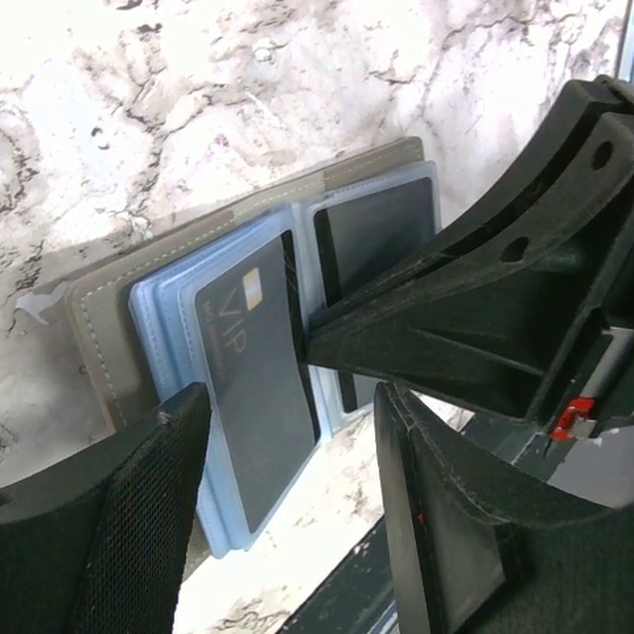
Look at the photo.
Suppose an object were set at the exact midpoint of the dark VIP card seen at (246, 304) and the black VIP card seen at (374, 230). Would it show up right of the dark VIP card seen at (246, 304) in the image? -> Yes
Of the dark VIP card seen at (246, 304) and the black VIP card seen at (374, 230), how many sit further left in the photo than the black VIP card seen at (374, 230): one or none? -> One
